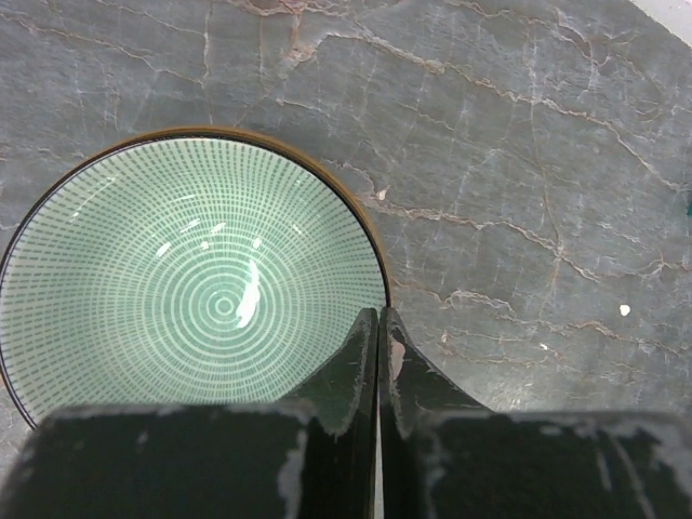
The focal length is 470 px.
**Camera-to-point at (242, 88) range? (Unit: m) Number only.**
0.209

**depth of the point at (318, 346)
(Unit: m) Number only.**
0.180

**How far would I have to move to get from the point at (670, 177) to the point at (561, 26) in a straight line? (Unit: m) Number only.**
0.107

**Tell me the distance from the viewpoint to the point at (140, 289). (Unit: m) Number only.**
0.171

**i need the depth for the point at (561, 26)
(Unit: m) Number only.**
0.231

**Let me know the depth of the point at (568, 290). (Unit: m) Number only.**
0.247

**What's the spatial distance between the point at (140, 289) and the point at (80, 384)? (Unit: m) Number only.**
0.035

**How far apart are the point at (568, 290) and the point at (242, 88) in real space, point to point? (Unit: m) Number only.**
0.195

